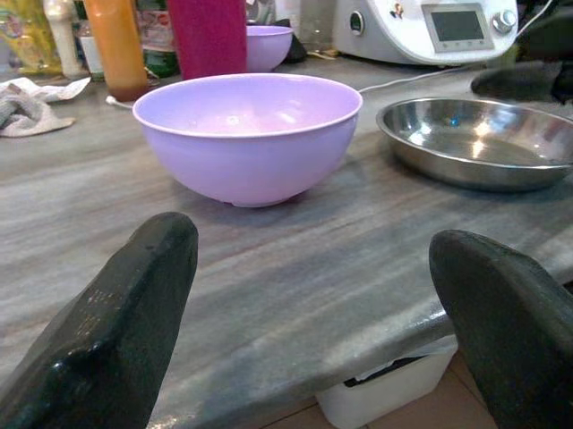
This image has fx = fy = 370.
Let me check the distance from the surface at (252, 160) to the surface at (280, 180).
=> Approx. 0.024 m
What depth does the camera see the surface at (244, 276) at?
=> Approx. 0.181 m
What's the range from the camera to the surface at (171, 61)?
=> Approx. 0.555 m
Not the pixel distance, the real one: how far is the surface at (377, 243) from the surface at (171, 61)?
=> Approx. 0.490 m
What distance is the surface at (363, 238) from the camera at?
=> Approx. 0.209 m
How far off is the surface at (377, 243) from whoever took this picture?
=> Approx. 0.205 m
